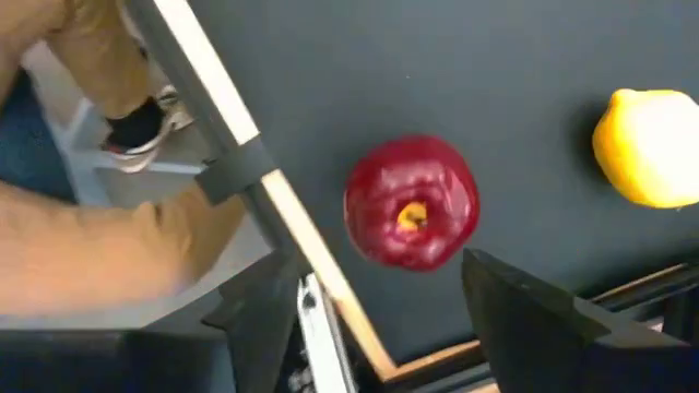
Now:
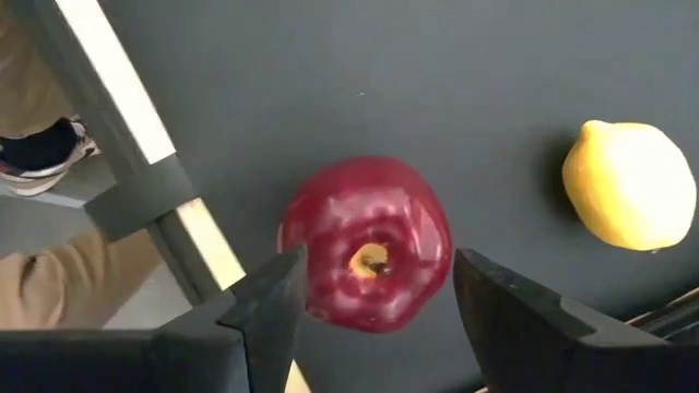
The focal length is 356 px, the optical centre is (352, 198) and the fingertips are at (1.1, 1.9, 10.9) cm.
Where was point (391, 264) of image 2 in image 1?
[429, 218]
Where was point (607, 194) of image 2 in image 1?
[632, 159]
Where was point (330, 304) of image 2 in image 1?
[383, 248]
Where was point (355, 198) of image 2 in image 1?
[401, 169]
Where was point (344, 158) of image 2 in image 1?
[394, 137]
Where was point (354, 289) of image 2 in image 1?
[401, 238]
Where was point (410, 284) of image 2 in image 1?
[444, 234]
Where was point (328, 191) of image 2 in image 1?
[380, 164]
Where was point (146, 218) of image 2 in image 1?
[239, 187]
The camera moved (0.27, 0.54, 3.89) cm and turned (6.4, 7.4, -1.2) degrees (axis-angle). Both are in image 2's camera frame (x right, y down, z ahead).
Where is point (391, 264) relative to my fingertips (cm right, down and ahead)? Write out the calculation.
Same point in image 1: (429, 218)
Lens distortion: small
With the camera's turn undone = (429, 218) rotated by (-6.4, -7.4, 1.2) degrees = (382, 259)
Disparity in x = 382 − 391 = -9 px, too small to triangulate
Depth by eye ≈ 12.1 cm
Right of the camera = (x − centre x) × depth / focal length = (391 − 352) × 12.1 / 356 = 1.3 cm
Down from the camera = (y − centre y) × depth / focal length = (264 − 198) × 12.1 / 356 = 2.2 cm
Offset = (right, down, depth) − fingertips = (1.3, 2.2, 12.1) − (1.1, 1.9, 10.9) = (0.2, 0.3, 1.2) cm
Between the fingers? maybe
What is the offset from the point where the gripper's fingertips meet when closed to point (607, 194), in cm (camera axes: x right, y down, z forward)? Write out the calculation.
Same point in image 1: (632, 159)
Lens distortion: small
With the camera's turn undone = (632, 159) rotated by (-6.4, -7.4, 1.2) degrees = (563, 205)
Disparity in x = 563 − 607 = -44 px
Pixels from centre = 563 − 352 = 211 px
Depth = (focal length × move right − pixels from centre × move ahead) / disparity = (356 × 0.27 − 211 × 3.89) / (-44) = (96.12 − 820.79) / (-44) = -724.67 / (-44) = 16.5 cm
Right of the camera ≈ 12.0 cm
Down from the camera ≈ -0.2 cm
Offset = (right, down, depth) − fingertips = (12.0, -0.2, 16.5) − (1.1, 1.9, 10.9) = (10.9, -2.1, 5.6) cm
Between the fingers? no
